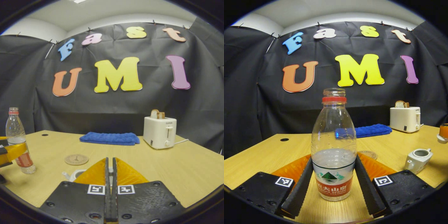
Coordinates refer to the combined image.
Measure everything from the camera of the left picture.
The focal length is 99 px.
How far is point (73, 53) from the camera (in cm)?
85.9
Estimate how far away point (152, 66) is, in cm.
61.2
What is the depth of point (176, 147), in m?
0.407
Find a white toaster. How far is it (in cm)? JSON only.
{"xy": [159, 132], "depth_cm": 41.2}
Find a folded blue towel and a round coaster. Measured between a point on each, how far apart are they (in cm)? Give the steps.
Folded blue towel: at (109, 138), depth: about 59.6 cm
Round coaster: at (76, 159), depth: about 33.0 cm
Gap across the image: about 12.5 cm
Depth gap = 59.6 - 33.0 = 26.6 cm
Distance = sqrt(gap across the image^2 + depth gap^2) = sqrt(12.5^2 + 26.6^2) = 29.4 cm
